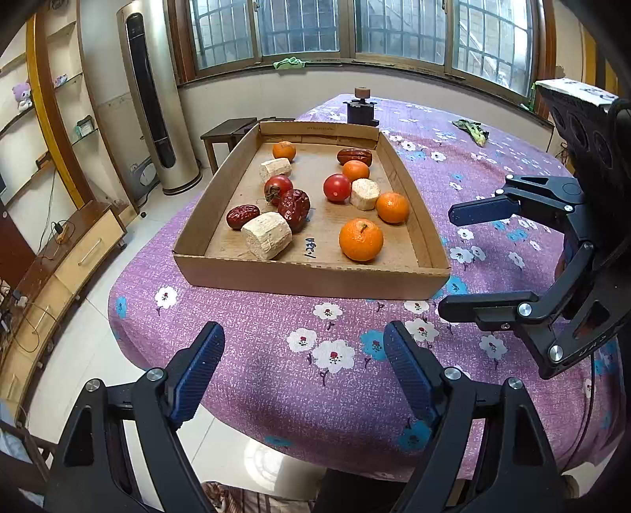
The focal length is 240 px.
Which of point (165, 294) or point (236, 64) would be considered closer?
point (165, 294)

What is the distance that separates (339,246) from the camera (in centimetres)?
20.9

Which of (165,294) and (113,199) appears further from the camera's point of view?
(113,199)

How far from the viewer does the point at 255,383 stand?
13.9 cm

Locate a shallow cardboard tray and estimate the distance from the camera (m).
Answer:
(312,278), 0.161 m

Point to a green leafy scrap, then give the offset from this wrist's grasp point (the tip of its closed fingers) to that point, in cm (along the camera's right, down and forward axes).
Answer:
(473, 130), offset (44.4, -36.8, 32.2)

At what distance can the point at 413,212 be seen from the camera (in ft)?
0.731

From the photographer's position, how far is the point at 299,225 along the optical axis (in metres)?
0.217

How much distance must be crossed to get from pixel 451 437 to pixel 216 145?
1.913 metres

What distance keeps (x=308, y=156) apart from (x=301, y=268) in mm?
239

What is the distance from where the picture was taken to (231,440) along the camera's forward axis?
683 millimetres

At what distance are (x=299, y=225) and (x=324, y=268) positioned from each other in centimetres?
7.6

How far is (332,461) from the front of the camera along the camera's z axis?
0.125 metres

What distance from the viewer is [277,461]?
632mm

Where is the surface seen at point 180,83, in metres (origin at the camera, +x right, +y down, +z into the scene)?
(-1.004, -1.423, 1.405)

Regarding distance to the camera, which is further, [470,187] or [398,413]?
[470,187]

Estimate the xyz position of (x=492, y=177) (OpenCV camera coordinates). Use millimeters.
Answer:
(328, -141, 311)

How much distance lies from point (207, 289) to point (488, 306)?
193 mm

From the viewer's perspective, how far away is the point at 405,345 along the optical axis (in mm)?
90
